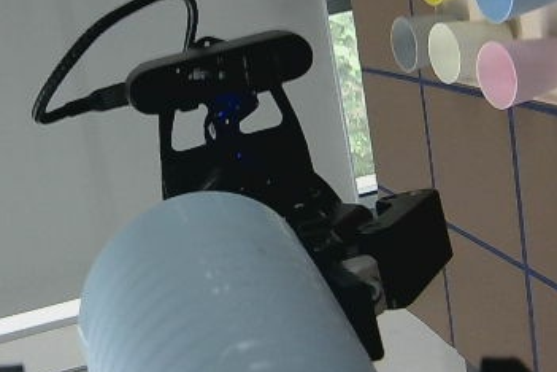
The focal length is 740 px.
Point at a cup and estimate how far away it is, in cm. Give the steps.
Pixel: (519, 70)
Edge pixels: (524, 41), (528, 101)
Span in pixels = √((528 - 524)² + (101 - 41)²) = 60 px
Real span ≈ 6.7 cm
Distance from the camera = focal length · real span / span in pixels = 740 · 6.7 / 60 = 82.6 cm
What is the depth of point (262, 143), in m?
0.360
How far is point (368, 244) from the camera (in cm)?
30.8
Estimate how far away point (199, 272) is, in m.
0.227
